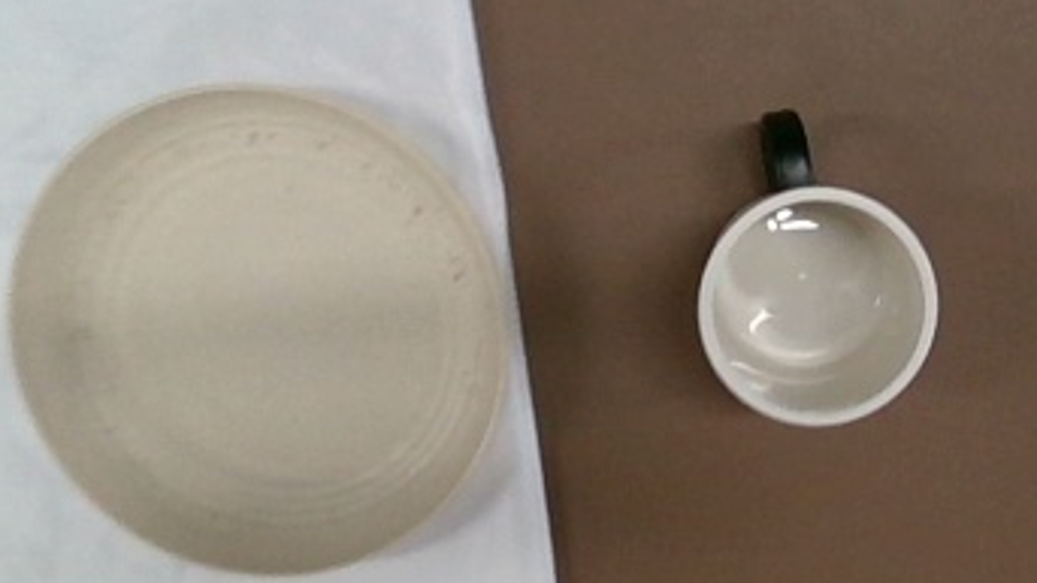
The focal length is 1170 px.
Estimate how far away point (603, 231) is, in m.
0.55
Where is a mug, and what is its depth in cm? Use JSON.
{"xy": [820, 288], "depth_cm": 54.6}
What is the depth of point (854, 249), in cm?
54.0
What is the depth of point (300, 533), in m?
0.56
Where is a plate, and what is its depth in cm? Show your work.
Pixel: (261, 330)
Opposite edges: (13, 330), (506, 330)
Span in the image = 506 - 13 = 493 px
True span ≈ 22.9 cm
Depth = focal length × true span / span in the image = 1170 × 22.9 / 493 = 54.3 cm
